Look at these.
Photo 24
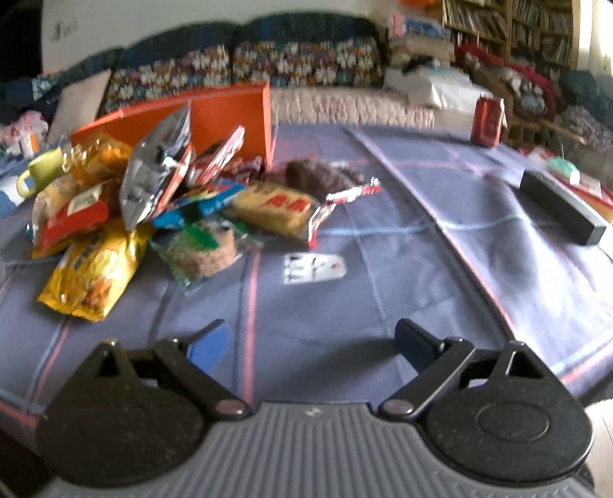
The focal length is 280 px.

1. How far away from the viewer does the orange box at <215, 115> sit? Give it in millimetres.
287 mm
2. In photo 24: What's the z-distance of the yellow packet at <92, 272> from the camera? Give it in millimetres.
166 mm
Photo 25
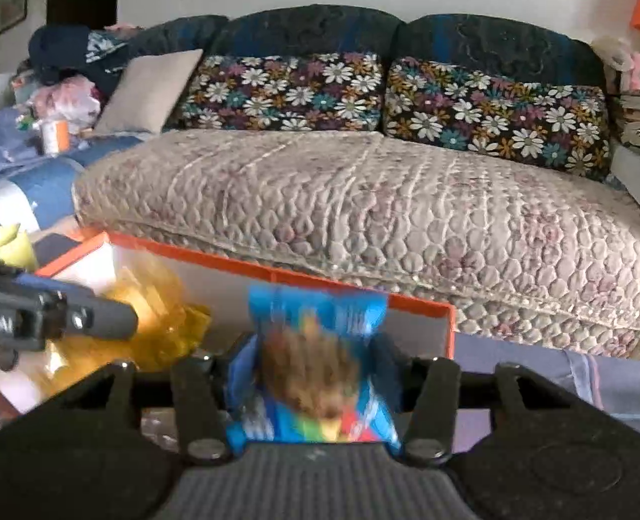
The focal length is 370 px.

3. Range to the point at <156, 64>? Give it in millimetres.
1293 mm
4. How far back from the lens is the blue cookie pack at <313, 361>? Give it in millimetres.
126 mm
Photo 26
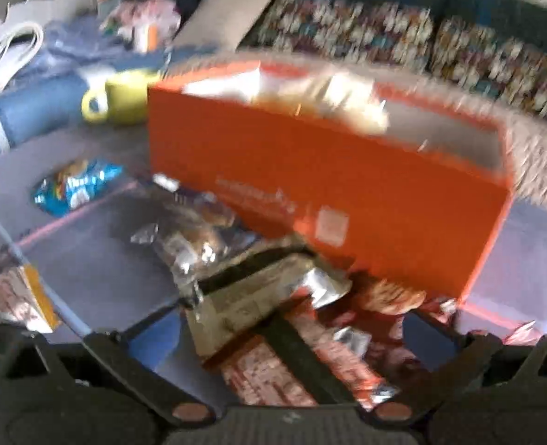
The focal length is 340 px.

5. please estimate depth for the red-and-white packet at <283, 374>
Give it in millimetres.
147 mm
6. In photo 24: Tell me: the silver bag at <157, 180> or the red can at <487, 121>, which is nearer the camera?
the silver bag
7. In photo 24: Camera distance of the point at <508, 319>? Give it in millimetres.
157 mm
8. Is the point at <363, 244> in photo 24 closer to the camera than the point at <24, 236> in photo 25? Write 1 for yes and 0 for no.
1
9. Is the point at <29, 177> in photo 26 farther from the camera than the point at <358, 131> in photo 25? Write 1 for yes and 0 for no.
0
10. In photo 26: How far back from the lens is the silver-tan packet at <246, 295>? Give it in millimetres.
196 mm
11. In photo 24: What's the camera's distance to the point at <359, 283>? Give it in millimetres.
192 mm
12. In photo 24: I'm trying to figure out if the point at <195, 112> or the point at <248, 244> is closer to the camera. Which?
the point at <248, 244>
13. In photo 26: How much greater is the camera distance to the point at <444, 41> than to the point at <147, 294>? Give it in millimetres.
828 mm
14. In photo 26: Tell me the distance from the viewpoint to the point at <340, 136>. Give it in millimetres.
192 mm
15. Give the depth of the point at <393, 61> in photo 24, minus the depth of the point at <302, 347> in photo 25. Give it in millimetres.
1049 mm
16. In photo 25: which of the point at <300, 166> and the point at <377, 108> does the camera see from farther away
the point at <377, 108>
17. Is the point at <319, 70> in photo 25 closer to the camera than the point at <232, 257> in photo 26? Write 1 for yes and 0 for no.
0
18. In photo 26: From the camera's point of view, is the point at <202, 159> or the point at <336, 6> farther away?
the point at <336, 6>
